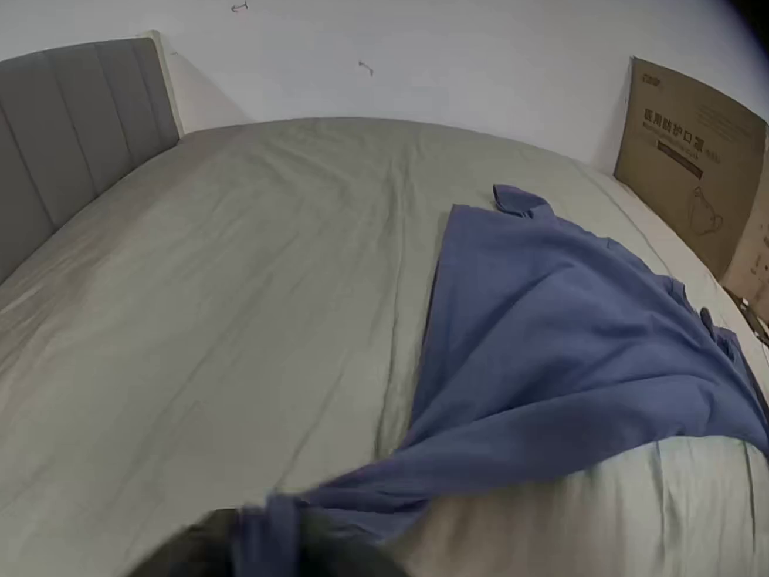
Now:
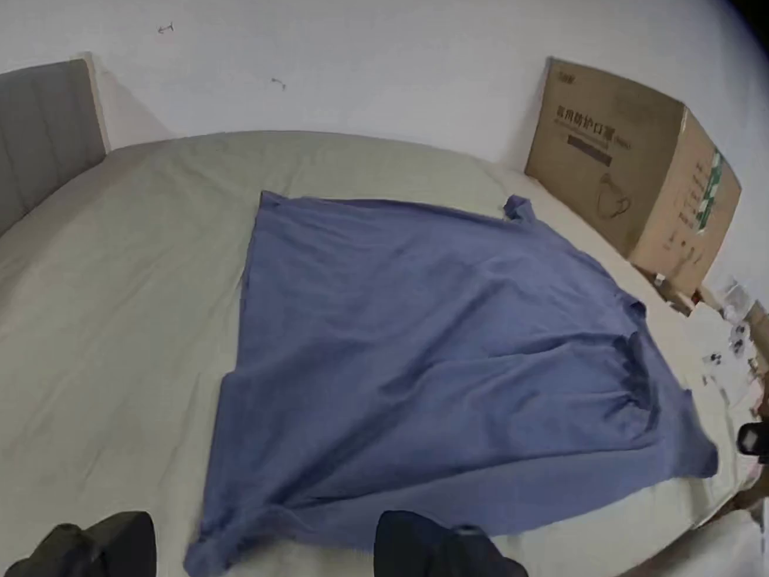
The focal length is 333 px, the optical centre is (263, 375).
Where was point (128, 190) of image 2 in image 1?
[218, 173]
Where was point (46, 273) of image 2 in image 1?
[131, 264]
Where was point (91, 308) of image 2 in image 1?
[201, 313]
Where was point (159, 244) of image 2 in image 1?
[276, 236]
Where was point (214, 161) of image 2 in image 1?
[310, 146]
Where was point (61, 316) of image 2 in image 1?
[159, 321]
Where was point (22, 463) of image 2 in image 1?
[122, 533]
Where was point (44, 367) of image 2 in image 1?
[142, 392]
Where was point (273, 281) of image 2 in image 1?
[433, 295]
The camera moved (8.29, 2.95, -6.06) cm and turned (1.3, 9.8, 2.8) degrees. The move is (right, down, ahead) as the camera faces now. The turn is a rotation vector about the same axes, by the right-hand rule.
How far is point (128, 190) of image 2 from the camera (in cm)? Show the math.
In image 1: (218, 173)
Lens distortion: too large to triangulate
Depth by eye ≈ 55.6 cm
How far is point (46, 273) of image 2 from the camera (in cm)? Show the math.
In image 1: (131, 264)
Lens distortion: too large to triangulate
Depth by eye ≈ 37.7 cm
